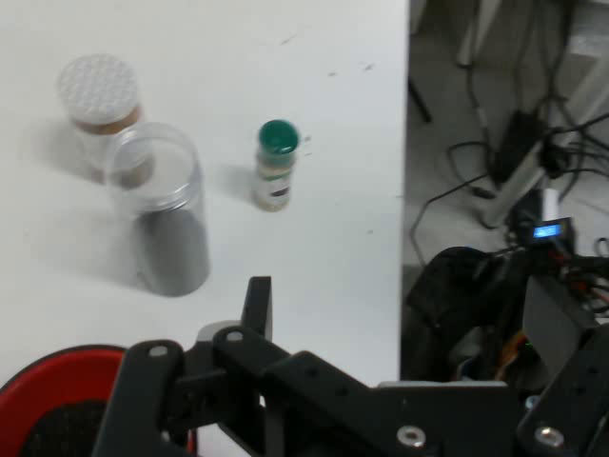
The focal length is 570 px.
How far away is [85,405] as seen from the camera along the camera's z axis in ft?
1.519

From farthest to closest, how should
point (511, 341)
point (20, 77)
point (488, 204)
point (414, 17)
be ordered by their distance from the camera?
point (414, 17)
point (488, 204)
point (511, 341)
point (20, 77)

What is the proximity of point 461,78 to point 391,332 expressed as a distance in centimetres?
104.3

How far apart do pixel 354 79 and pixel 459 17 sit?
3.222ft

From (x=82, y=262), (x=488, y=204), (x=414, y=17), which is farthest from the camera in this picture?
(x=414, y=17)

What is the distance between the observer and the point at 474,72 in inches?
55.91

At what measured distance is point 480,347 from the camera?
2.863 ft

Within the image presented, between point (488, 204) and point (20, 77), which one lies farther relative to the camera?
point (488, 204)

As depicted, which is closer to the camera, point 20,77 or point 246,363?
point 246,363

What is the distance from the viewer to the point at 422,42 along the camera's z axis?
1458 mm

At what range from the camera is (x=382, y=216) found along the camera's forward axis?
0.590m

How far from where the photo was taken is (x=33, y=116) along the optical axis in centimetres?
59.9

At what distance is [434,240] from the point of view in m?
1.208

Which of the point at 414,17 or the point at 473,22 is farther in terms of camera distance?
the point at 414,17

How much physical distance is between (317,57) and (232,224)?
0.242 meters

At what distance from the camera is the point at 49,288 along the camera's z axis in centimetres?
51.9

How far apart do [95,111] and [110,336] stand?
0.631ft

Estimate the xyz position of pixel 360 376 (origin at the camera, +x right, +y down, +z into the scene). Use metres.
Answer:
(0.048, 0.132, 0.512)

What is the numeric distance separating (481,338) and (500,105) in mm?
720

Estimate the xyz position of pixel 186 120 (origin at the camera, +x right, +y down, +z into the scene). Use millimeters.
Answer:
(-127, -115, 618)

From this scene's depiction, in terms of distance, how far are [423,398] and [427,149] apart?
4.071ft

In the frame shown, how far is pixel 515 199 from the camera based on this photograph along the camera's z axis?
1117mm

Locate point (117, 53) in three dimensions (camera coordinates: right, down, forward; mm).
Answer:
(-210, -195, 649)
